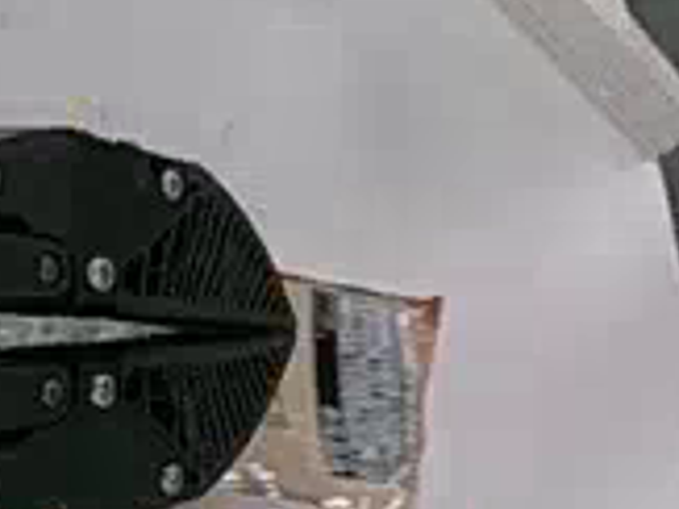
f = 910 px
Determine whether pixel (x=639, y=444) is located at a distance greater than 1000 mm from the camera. nope
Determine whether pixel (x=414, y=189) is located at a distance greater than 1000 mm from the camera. nope
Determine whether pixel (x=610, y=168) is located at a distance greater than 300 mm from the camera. yep
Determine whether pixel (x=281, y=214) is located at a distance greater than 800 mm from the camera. nope
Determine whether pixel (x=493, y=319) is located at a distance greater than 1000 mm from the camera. nope
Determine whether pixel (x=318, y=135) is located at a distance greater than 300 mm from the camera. yep
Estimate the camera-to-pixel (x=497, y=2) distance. 635 mm
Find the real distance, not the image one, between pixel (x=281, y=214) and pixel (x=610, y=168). 360 mm
